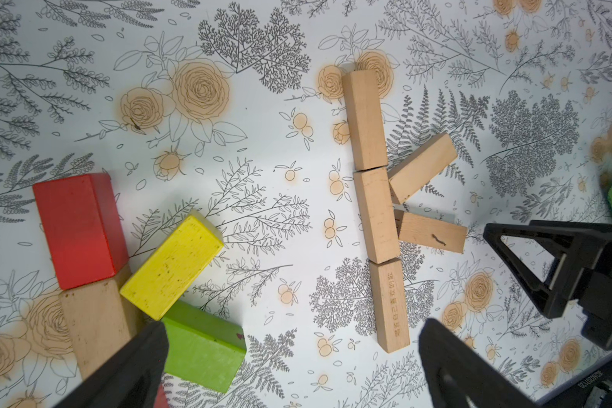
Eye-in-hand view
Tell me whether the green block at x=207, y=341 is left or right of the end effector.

Going by the photo, left.

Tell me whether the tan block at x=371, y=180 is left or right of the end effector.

Going by the photo, right.

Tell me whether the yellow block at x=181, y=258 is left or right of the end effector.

Going by the photo, left.

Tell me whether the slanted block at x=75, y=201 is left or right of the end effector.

Going by the photo, left.

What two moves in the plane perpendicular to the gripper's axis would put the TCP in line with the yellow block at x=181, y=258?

Shift 6.7 cm left and 2.3 cm down.

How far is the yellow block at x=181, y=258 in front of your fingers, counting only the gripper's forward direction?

6.3 cm forward.

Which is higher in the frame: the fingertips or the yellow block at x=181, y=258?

The yellow block at x=181, y=258 is higher in the frame.

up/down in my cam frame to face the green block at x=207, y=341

The answer is down.

